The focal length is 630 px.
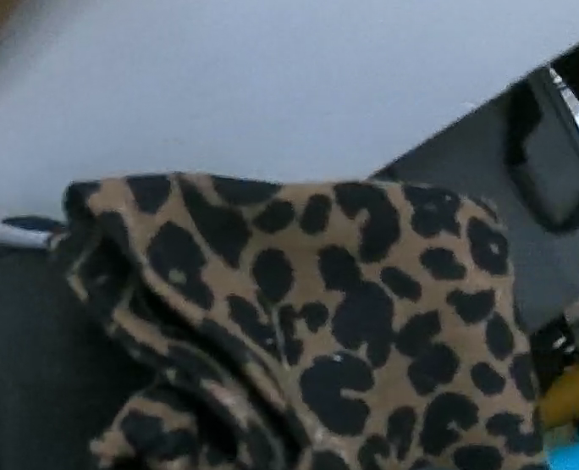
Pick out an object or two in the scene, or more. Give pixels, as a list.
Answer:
- leopard-print garment (321, 340)

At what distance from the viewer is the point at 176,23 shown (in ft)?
0.69

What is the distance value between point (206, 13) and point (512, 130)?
16.63 inches

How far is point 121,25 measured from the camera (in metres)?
0.20

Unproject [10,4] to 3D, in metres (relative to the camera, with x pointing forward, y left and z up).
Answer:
(0.167, 0.080, 0.074)

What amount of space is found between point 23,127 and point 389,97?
158 mm

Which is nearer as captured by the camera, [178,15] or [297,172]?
[178,15]

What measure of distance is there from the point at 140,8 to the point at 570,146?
0.51 m

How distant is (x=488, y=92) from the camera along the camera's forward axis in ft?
0.96

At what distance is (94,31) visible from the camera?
202mm

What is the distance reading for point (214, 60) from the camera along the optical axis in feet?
0.76

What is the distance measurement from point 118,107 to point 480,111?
1.327 ft

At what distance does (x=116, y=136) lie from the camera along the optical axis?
24.1cm

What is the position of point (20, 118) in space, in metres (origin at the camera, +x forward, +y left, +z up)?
(0.215, 0.098, 0.047)

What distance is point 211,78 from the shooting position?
237mm

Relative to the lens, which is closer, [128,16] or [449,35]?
[128,16]

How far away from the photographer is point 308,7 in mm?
225
